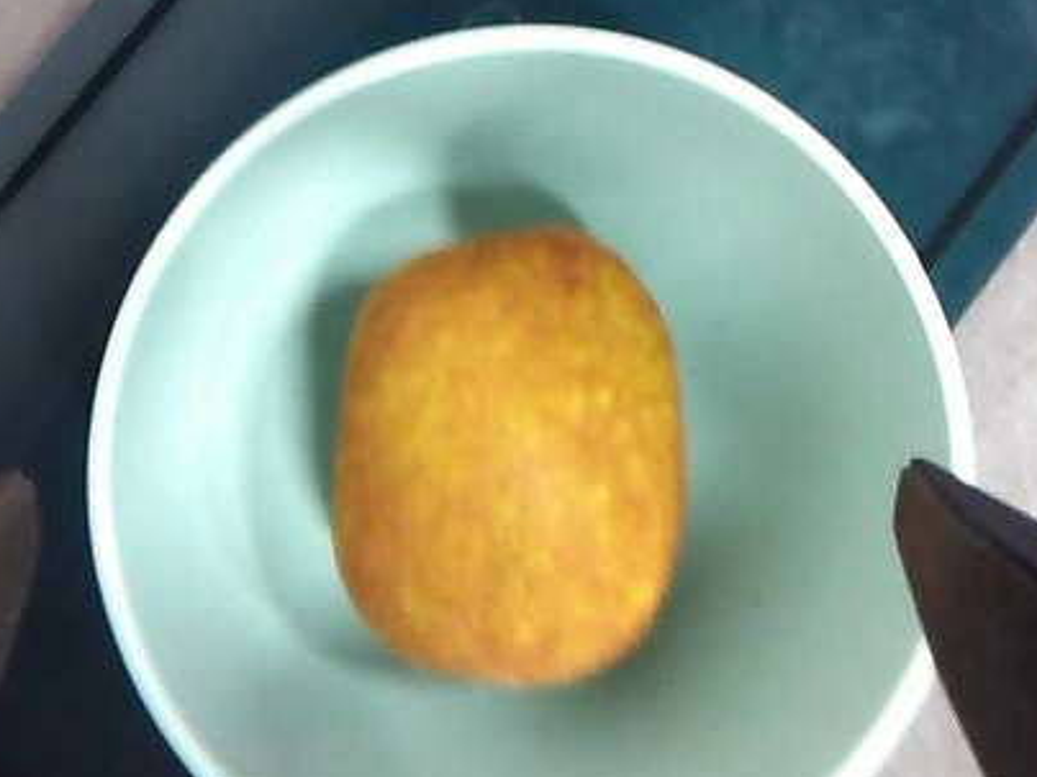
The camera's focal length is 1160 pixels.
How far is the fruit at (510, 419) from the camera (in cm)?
17.7
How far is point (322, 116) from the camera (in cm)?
17.9
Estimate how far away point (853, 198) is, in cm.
17.2
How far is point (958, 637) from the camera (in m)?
0.108
